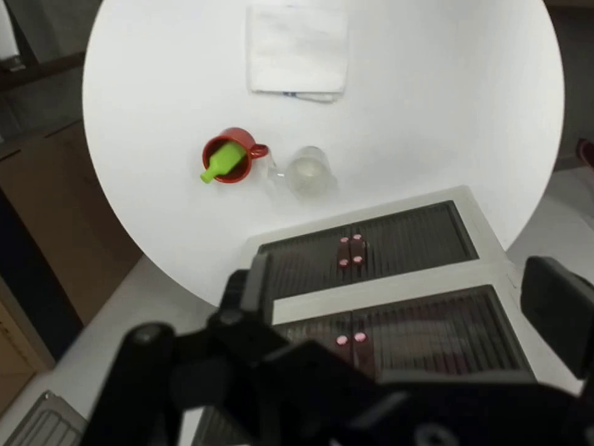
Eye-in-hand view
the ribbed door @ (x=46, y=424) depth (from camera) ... 16 inches.
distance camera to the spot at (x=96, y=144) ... 37 inches.
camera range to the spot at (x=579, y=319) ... 5 inches.
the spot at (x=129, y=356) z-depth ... 4 inches.
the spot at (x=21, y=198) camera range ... 52 inches.
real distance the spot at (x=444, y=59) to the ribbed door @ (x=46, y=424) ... 29 inches.
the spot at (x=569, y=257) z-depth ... 44 inches.
